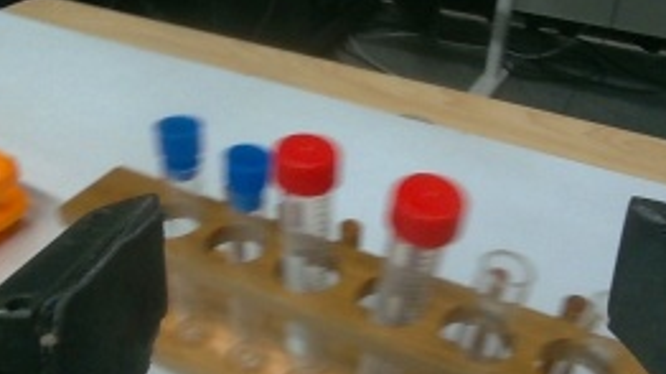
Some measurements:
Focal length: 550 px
How far does the camera sit from the blue cap near [245, 156]?
A. 18 cm
B. 31 cm
-> A.
Looking at the picture, what's the actual width of the red cap near [428, 202] (cm)?
-> 2 cm
